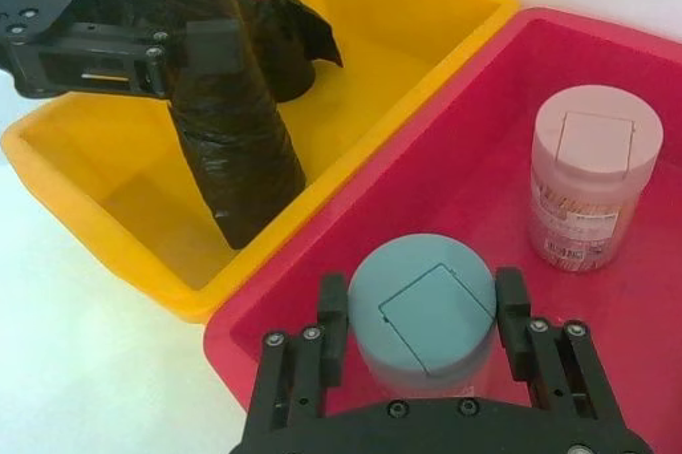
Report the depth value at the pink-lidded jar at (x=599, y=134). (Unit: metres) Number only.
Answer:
0.207
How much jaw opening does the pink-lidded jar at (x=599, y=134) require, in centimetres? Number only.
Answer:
4.5
